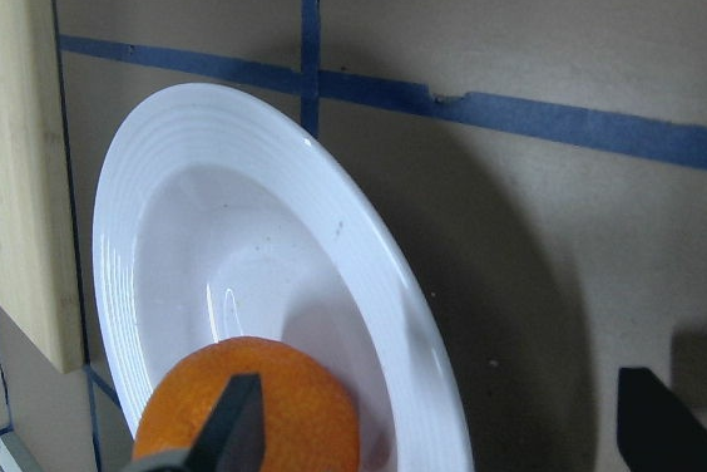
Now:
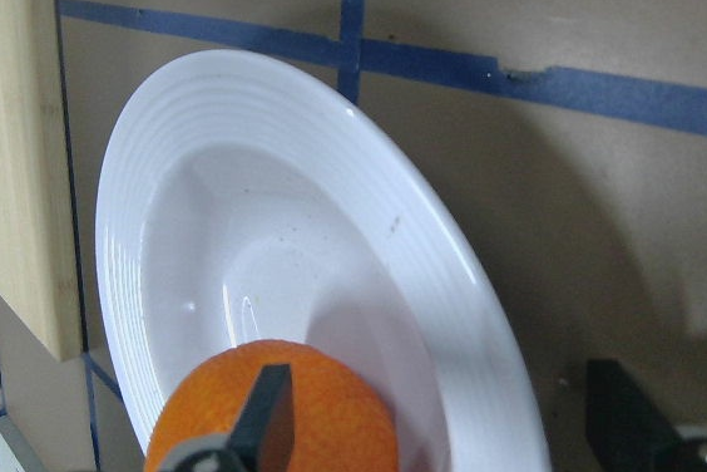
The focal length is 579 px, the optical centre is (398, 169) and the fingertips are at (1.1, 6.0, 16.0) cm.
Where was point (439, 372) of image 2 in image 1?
[385, 365]
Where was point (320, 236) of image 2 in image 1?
[290, 245]
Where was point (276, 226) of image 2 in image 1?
[252, 236]
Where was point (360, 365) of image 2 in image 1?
[328, 359]
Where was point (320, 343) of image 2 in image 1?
[294, 339]
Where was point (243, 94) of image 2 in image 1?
[217, 122]
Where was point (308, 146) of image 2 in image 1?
[272, 165]
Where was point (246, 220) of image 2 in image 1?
[226, 231]
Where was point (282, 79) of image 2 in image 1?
[249, 110]
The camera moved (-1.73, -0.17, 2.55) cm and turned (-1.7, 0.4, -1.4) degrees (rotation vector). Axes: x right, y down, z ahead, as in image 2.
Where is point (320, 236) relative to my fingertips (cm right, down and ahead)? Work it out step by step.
In image 1: (290, 245)
Lens distortion: small
Without the rotation = (290, 245) rotated by (1.7, -0.4, 1.4) degrees = (285, 225)
Disparity in x = 285 - 320 = -35 px
Pixels from centre = 285 - 398 = -113 px
Depth = (focal length * move right - pixels from centre * move ahead) / disparity = (579 * (-1.73) - (-113) * 2.55) / (-35) = (-1001.67 - (-288.15)) / (-35) = -713.52 / (-35) = 20.4 cm
Right of the camera = (x - centre x) * depth / focal length = (320 - 398) * 20.4 / 579 = -2.7 cm
Down from the camera = (y - centre y) * depth / focal length = (236 - 169) * 20.4 / 579 = 2.4 cm
Offset = (right, down, depth) - fingertips = (-2.7, 2.4, 20.4) - (1.1, 6.0, 16.0) = (-3.8, -3.6, 4.4) cm
Is that point where the fingertips would close? no
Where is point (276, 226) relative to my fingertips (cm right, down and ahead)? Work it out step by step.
In image 1: (252, 236)
Lens distortion: small
Without the rotation = (252, 236) rotated by (1.7, -0.4, 1.4) degrees = (247, 215)
Disparity in x = 247 - 276 = -29 px
Pixels from centre = 247 - 398 = -151 px
Depth = (focal length * move right - pixels from centre * move ahead) / disparity = (579 * (-1.73) - (-151) * 2.55) / (-29) = (-1001.67 - (-385.05)) / (-29) = -616.62 / (-29) = 21.3 cm
Right of the camera = (x - centre x) * depth / focal length = (276 - 398) * 21.3 / 579 = -4.5 cm
Down from the camera = (y - centre y) * depth / focal length = (226 - 169) * 21.3 / 579 = 2.1 cm
Offset = (right, down, depth) - fingertips = (-4.5, 2.1, 21.3) - (1.1, 6.0, 16.0) = (-5.6, -3.9, 5.3) cm
Is that point where the fingertips would close? no
